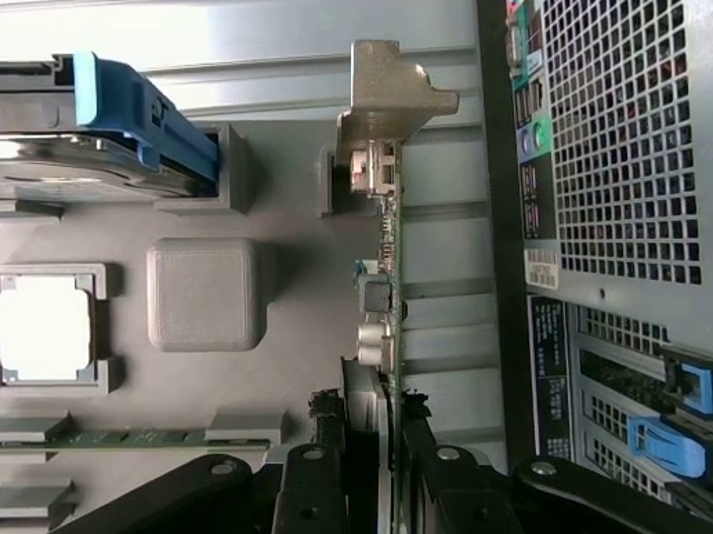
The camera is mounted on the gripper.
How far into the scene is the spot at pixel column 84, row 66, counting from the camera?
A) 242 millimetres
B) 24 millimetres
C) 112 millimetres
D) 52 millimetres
C
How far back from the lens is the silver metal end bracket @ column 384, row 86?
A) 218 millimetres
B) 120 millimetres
B
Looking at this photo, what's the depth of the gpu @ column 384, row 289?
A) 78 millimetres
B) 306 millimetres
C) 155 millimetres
C
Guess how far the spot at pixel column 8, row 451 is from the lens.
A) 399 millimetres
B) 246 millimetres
B
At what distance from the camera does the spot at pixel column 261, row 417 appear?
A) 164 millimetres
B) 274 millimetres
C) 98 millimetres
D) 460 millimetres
B
